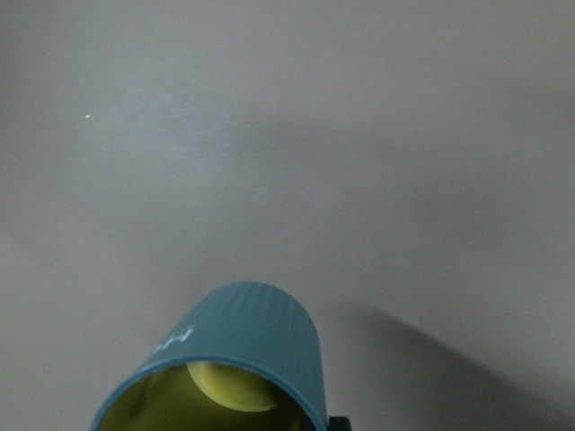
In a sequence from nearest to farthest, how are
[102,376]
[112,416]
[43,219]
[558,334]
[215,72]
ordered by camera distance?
1. [112,416]
2. [558,334]
3. [215,72]
4. [102,376]
5. [43,219]

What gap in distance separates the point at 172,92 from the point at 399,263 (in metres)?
0.224

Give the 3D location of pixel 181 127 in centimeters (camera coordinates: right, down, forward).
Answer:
(-8.7, -7.1, 33.7)

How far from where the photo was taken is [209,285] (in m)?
0.324

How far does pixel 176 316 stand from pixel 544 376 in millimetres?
258

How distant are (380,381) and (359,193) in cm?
12.9

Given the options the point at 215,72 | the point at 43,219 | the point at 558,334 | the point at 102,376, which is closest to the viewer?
the point at 558,334

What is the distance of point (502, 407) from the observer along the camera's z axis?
0.258 metres

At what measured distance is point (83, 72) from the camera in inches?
14.52

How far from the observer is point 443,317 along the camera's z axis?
27.1 centimetres

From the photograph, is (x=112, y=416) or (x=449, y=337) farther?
(x=449, y=337)

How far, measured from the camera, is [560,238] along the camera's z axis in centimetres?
25.2

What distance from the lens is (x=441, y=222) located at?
27.3 cm

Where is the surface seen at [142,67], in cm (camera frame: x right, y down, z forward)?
(-12.3, -12.3, 35.0)

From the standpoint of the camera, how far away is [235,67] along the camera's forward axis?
1.061ft

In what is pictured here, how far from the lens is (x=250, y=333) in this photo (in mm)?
141

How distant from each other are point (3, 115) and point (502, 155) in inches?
17.10

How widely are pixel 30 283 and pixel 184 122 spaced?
20.9cm

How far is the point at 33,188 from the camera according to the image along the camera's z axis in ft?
1.253

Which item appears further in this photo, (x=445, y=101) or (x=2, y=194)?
(x=2, y=194)

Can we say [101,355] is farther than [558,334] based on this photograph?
Yes

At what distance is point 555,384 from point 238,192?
0.798 feet

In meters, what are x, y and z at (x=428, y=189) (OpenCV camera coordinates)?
(0.093, -0.017, 0.277)
